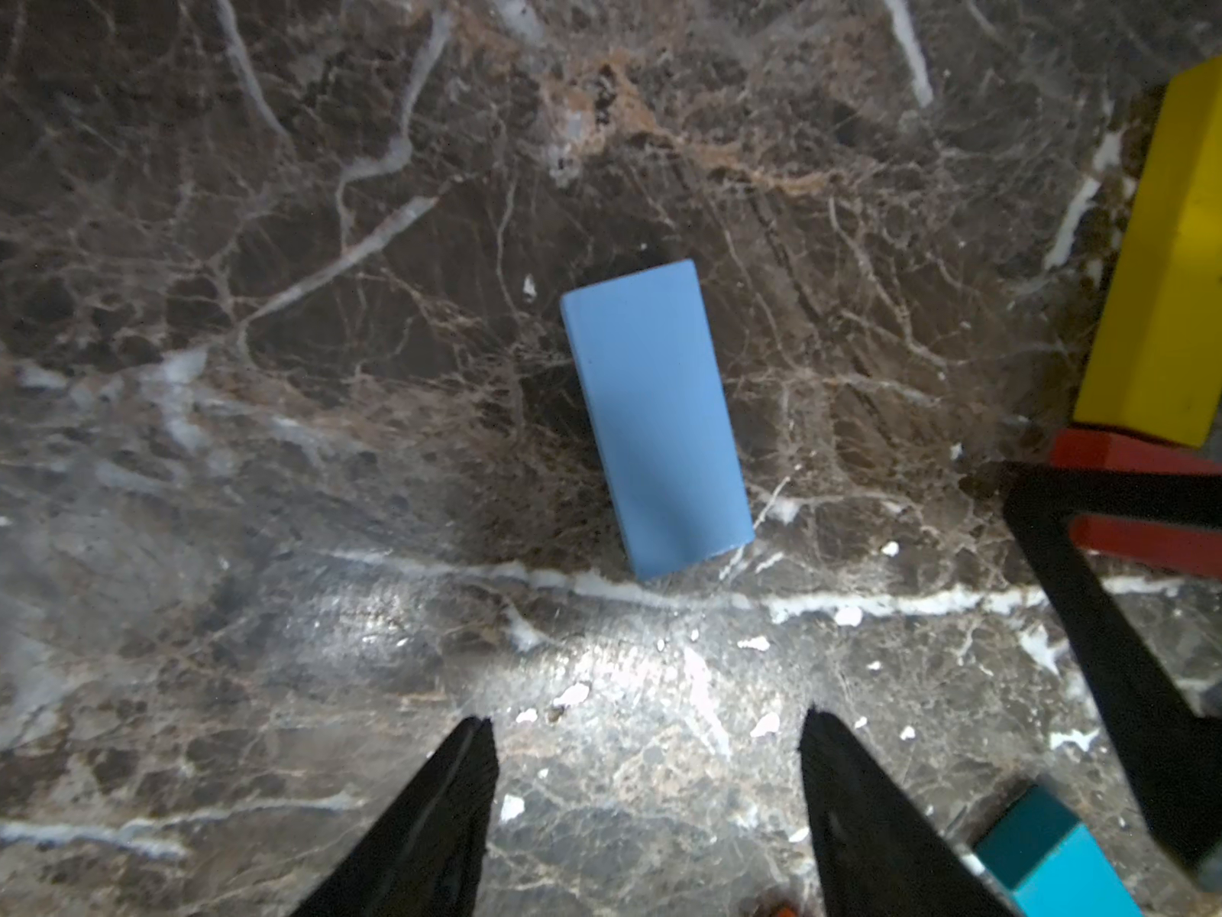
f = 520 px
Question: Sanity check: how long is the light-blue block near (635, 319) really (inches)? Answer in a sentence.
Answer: The real-world length of the light-blue block near (635, 319) comes to approximately 2.4 in.

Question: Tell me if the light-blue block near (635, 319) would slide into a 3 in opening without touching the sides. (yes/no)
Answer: Yes.

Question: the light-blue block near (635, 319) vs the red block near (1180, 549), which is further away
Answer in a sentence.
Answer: Of the light-blue block near (635, 319) and the red block near (1180, 549), the one sitting further away is the red block.

